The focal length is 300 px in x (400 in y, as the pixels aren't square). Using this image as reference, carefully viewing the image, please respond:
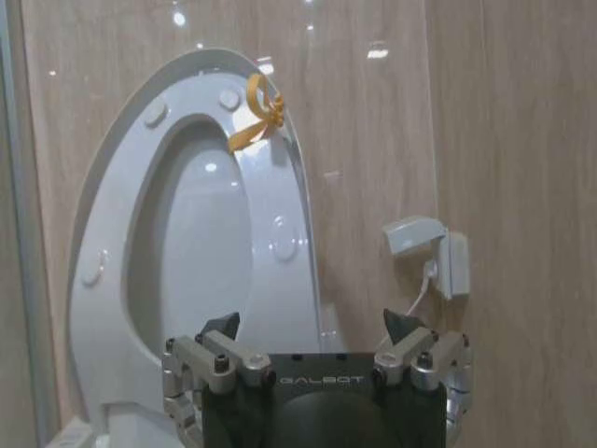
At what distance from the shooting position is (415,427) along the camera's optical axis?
0.350 ft

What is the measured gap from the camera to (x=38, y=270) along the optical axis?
0.725m

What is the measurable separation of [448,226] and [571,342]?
12.84 inches

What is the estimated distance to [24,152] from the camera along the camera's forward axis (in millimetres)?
742

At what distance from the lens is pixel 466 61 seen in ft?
1.737

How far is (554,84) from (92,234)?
0.633 meters

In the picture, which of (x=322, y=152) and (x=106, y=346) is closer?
(x=106, y=346)

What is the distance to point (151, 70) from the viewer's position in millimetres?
727

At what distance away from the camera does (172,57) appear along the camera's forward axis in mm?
725

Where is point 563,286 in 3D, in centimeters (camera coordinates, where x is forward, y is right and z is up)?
(34.4, 30.1, -4.8)

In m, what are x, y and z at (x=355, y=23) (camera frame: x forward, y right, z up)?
(0.687, 0.123, 0.356)

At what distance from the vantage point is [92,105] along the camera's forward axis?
73.4 centimetres

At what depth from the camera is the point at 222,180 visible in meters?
0.507

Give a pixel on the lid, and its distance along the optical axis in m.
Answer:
(187,243), 0.501 m

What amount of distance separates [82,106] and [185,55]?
1.278 ft

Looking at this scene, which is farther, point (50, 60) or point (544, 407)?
point (50, 60)

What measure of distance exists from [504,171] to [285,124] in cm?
32.9
